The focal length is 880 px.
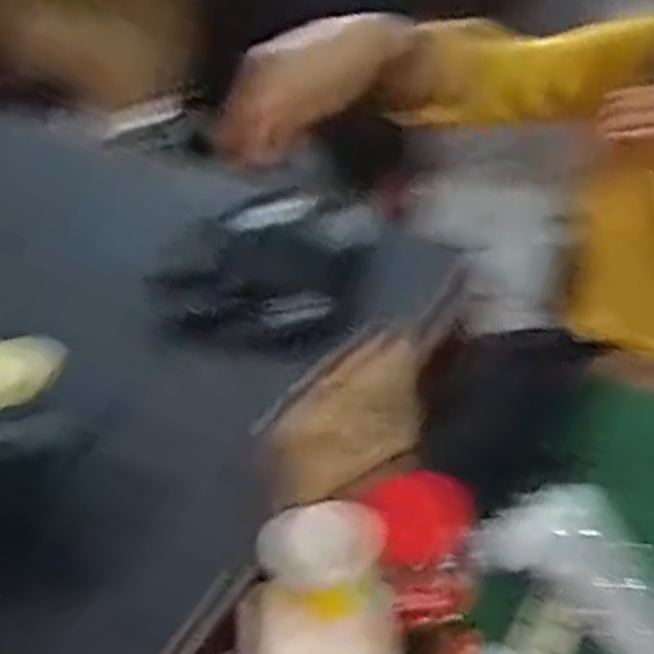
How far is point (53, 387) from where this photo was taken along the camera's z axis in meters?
0.92

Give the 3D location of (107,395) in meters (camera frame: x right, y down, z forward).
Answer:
(-0.220, 0.073, 0.940)

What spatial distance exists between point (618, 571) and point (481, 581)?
13.4cm

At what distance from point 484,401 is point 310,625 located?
1.141ft

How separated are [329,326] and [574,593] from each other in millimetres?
412

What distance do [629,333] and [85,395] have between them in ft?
2.35

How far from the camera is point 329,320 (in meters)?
1.03

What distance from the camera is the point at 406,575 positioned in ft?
2.57

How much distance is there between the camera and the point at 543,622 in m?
0.78

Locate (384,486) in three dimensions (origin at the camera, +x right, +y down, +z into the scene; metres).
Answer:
(0.056, 0.151, 0.819)

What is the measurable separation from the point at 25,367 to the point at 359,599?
39.2cm

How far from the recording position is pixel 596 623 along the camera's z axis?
0.77 metres

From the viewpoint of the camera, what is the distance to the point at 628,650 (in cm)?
75.4

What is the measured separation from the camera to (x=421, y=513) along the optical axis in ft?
2.72

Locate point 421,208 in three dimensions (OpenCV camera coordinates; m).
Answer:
(0.189, -0.225, 1.731)

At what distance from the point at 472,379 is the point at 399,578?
271 mm

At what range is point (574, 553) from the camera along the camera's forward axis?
31.81 inches

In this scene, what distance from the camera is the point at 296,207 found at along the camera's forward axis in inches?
48.07
